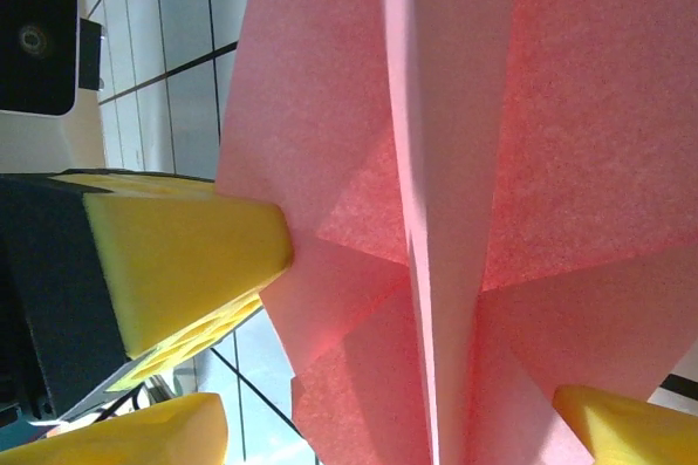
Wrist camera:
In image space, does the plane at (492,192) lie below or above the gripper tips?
In the picture, the plane at (492,192) is above the gripper tips.
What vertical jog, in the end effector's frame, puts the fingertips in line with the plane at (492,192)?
Move 4.3 centimeters up.
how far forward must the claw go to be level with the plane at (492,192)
About 1.3 centimeters, forward only.
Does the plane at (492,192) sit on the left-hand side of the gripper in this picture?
No
